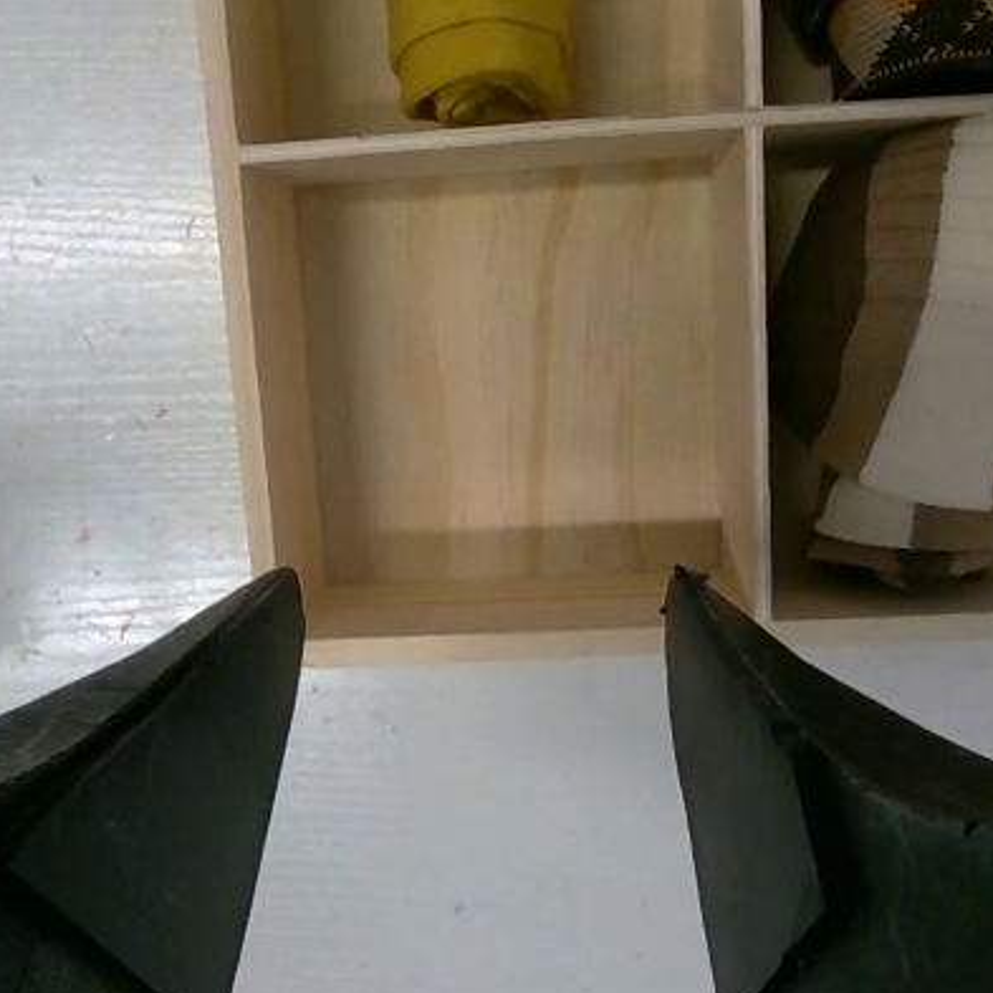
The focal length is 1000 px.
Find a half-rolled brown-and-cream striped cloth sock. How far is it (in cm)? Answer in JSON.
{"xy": [931, 299], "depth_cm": 20.2}
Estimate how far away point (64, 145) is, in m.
0.25
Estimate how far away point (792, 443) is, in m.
0.25
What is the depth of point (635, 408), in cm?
25.8
